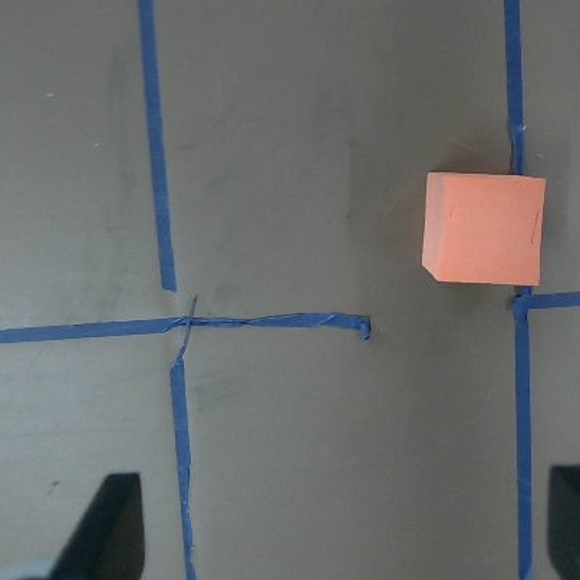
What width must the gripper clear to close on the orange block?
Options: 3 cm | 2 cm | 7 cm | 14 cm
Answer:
7 cm
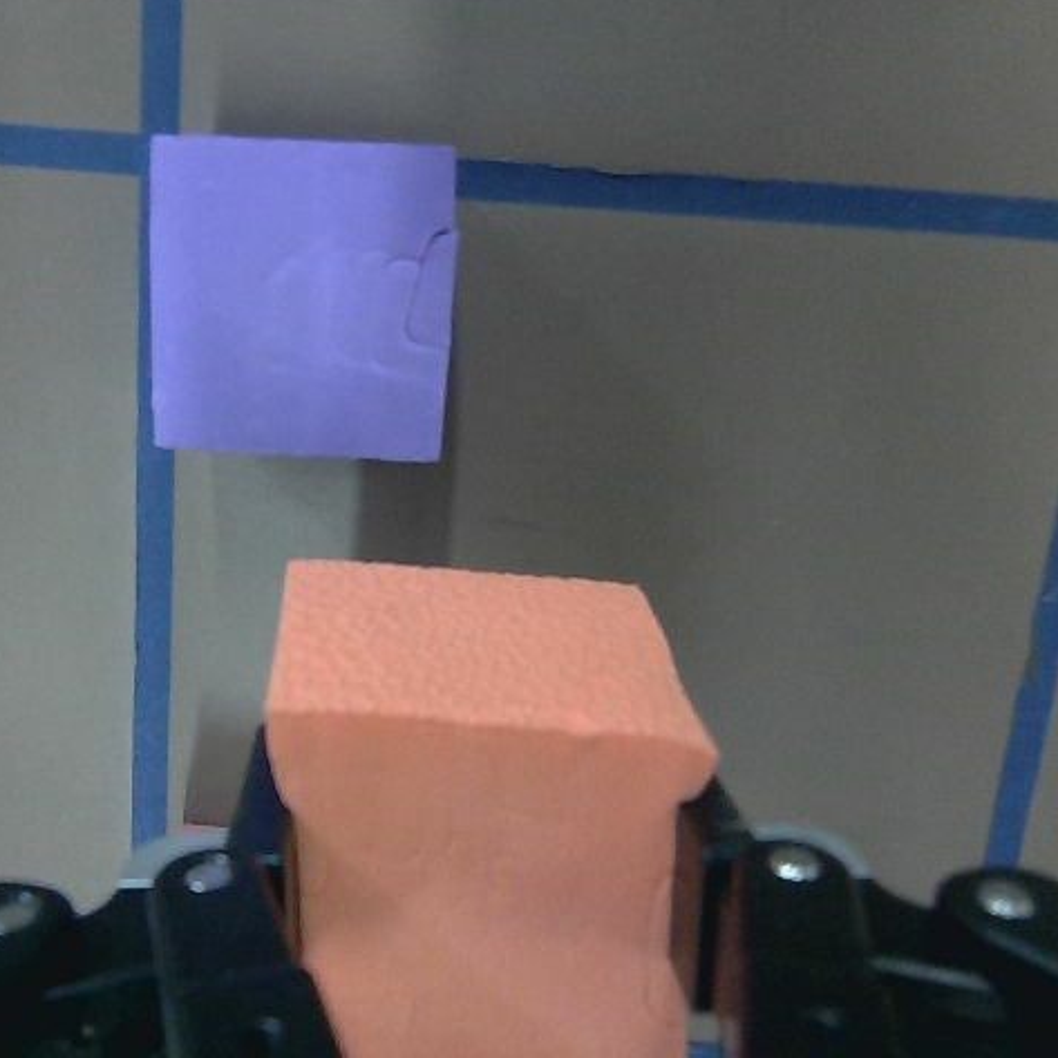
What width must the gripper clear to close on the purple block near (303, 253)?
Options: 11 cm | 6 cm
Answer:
6 cm
